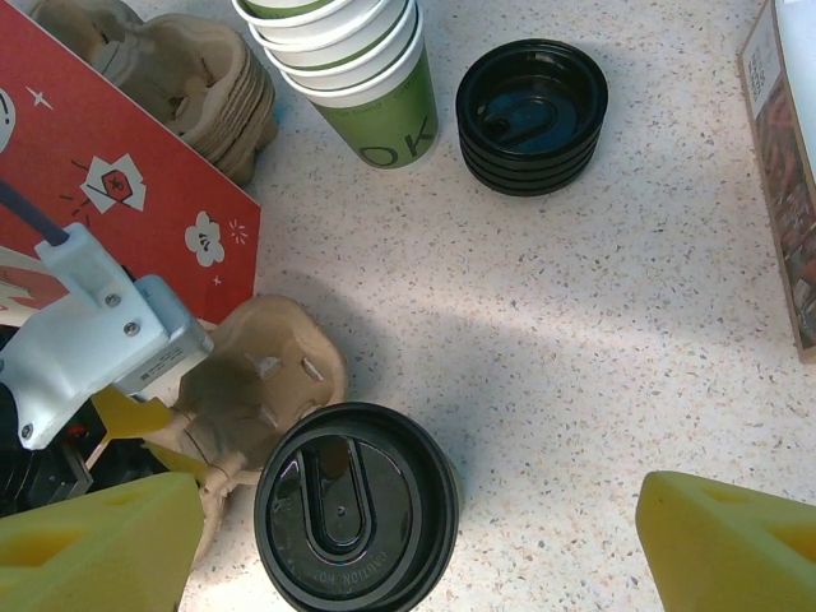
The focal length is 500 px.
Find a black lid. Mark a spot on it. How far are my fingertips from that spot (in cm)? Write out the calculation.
Where the fingertips would meet: at (417, 496), depth: about 9.3 cm
Black lid: at (358, 497), depth: about 19.7 cm
Ahead = object depth - fingertip depth = 19.7 - 9.3 = 10.4 cm
Right of the fingertips: about -2.2 cm
Down from the fingertips: about 3.9 cm
Total distance = sqrt(ahead^2 + right^2 + down^2) = sqrt(10.4^2 + (-2.2)^2 + 3.9^2) = 11.3 cm
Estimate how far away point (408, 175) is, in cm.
37.3
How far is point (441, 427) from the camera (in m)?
0.32
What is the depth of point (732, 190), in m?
0.31
